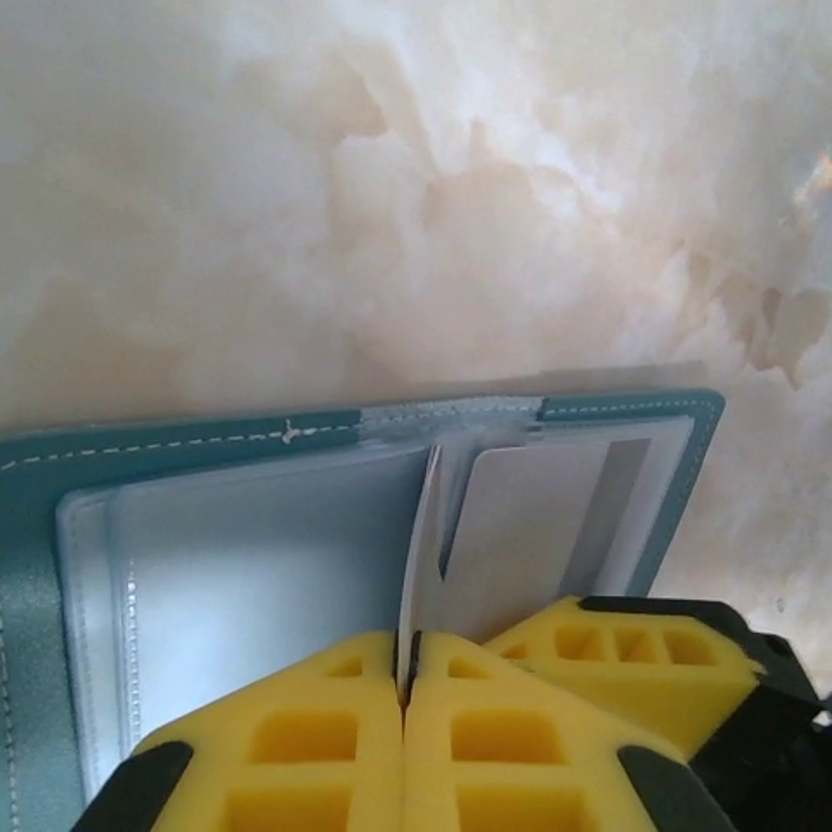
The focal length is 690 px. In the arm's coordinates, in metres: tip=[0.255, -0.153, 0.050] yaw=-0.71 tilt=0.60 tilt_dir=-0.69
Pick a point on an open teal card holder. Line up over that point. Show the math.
Open teal card holder: pixel (21, 522)
Going straight down, the gripper lands at: (287, 540)
Error right in the image ≈ -0.039 m
Error up in the image ≈ 0.018 m
Image right, in the arm's axes = (cos(yaw), sin(yaw)) = (cos(-0.71), sin(-0.71)) = (0.758, -0.652)
Image up, in the arm's axes = (-sin(yaw), cos(yaw)) = (0.652, 0.758)
Move = error right × image right + error up × image up = -0.039 × (0.758, -0.652) + 0.018 × (0.652, 0.758) = (-0.018, 0.039) m
Goal = tip + move = (0.255, -0.153) + (-0.018, 0.039) = (0.237, -0.114) m
Length of the move = √((-0.018)² + 0.039²) = 0.043 m
Lined up to begin with (within 0.02 m)? 0.043 ≥ 0.02, so no
